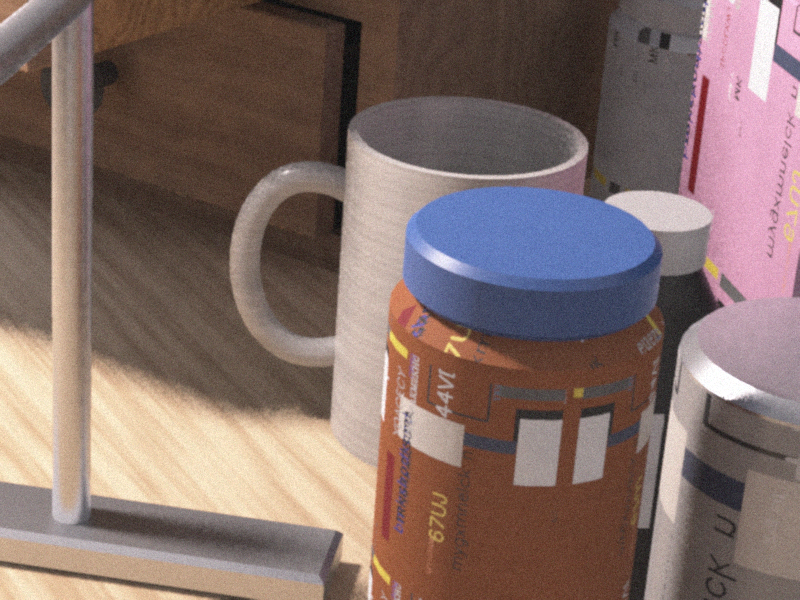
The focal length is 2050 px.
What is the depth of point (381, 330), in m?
0.655
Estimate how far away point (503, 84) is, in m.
0.844
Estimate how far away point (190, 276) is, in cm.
80.6
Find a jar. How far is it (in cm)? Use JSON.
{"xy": [516, 399], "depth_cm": 45.1}
